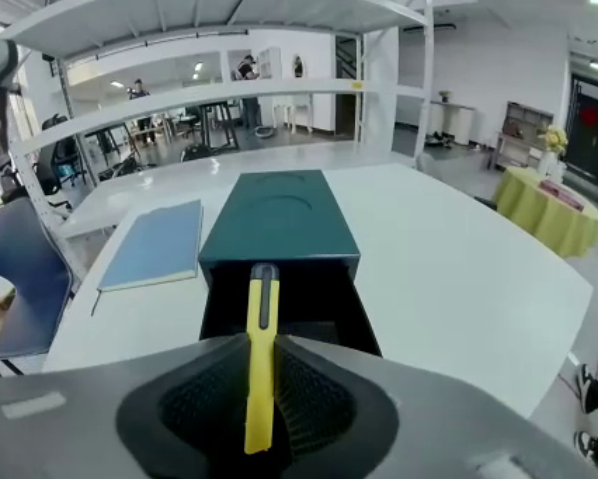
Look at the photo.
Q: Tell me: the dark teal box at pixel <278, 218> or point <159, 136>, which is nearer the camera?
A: dark teal box at pixel <278, 218>
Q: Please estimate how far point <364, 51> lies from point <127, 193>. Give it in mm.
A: 1810
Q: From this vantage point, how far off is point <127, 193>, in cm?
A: 76.7
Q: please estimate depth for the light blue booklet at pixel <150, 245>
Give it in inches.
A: 11.4
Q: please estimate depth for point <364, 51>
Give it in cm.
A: 123.8
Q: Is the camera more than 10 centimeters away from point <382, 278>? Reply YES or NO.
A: YES.
